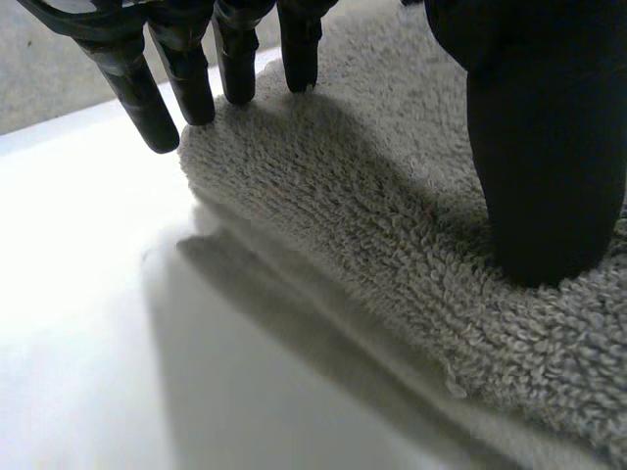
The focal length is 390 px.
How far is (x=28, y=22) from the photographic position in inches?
20.53

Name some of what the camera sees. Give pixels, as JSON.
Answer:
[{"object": "counter", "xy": [89, 324]}, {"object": "towel", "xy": [392, 246]}]

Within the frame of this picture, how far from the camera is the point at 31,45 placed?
533 mm

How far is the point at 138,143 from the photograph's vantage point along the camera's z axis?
0.473m

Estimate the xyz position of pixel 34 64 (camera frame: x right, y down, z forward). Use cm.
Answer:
(-39.8, -24.9, 54.3)

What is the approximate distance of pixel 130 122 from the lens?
1.707 feet

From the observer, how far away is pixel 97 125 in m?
0.531

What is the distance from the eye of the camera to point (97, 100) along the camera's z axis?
1.949 feet

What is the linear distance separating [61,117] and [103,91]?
7.3cm

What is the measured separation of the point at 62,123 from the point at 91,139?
0.332 feet

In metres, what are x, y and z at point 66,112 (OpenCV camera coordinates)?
(-0.380, -0.193, 0.582)

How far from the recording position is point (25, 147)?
516mm

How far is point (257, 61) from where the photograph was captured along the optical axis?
64.2 cm
